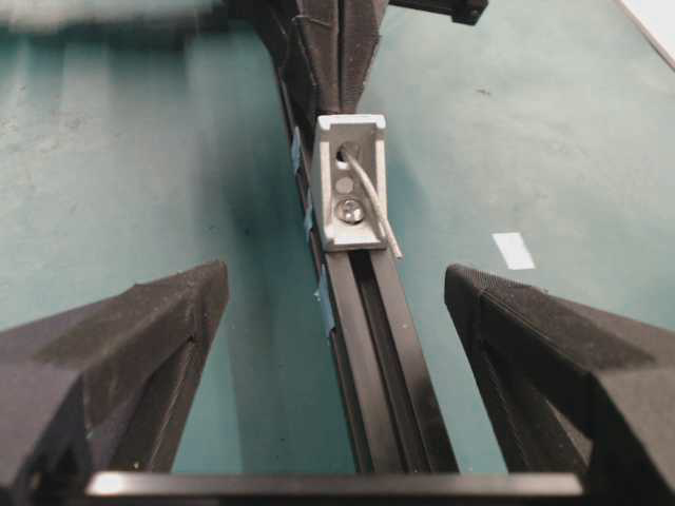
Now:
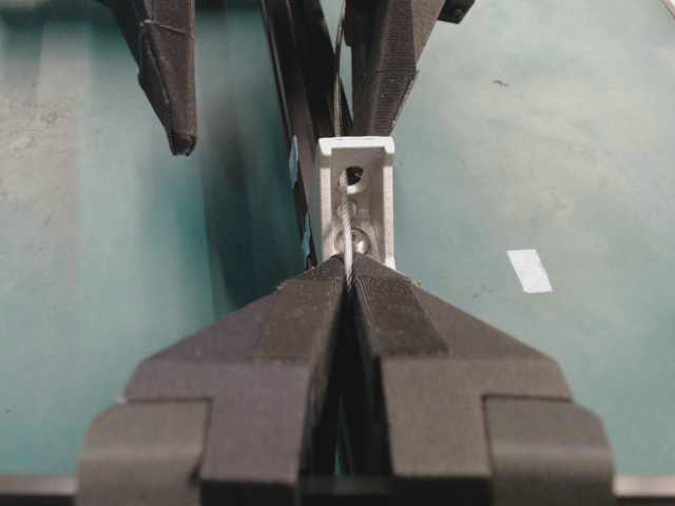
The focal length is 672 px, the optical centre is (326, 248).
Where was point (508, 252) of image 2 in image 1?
[493, 235]
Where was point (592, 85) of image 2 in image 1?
[569, 94]
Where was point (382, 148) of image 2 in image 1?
[374, 124]
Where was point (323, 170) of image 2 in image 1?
[323, 144]
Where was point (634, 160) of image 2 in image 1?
[609, 157]
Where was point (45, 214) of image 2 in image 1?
[70, 205]
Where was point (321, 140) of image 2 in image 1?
[320, 117]
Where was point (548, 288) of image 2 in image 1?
[532, 265]
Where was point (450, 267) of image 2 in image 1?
[440, 248]
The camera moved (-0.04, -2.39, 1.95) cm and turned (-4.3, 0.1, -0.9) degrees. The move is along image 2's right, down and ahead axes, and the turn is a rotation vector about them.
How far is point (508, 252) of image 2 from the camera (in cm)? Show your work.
In image 1: (493, 235)
Lens distortion: small
Corrected for the turn = (493, 235) rotated by (4.3, -0.1, 0.9) degrees = (493, 187)
Parallax in y = 187 − 252 = -65 px
Pixels from centre = 187 − 248 = -61 px
Depth = (focal length × move down − pixels from centre × move ahead) ÷ parallax = (672 × (-2.39) − (-61) × 1.95) ÷ (-65) = (-1606.08 − (-118.95)) ÷ (-65) = -1487.13 ÷ (-65) = 22.9 cm
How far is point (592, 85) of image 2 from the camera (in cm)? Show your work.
In image 1: (569, 94)
Lens distortion: small
Corrected for the turn = (569, 94) rotated by (4.3, -0.1, 0.9) degrees = (575, 44)
Parallax in y = 44 − 85 = -41 px
Pixels from centre = 44 − 248 = -204 px
Depth = (focal length × move down − pixels from centre × move ahead) ÷ parallax = (672 × (-2.39) − (-204) × 1.95) ÷ (-41) = (-1606.08 − (-397.8)) ÷ (-41) = -1208.28 ÷ (-41) = 29.5 cm
